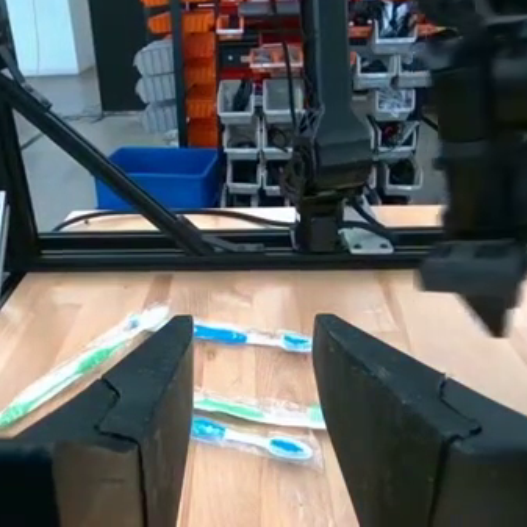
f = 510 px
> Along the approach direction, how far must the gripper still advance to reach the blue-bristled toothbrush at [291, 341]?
31.6 cm
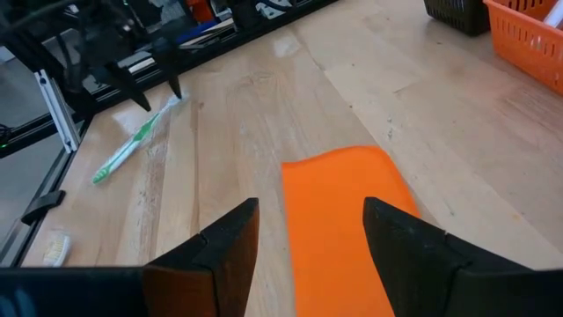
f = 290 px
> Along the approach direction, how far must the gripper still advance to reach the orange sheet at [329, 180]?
13.4 cm
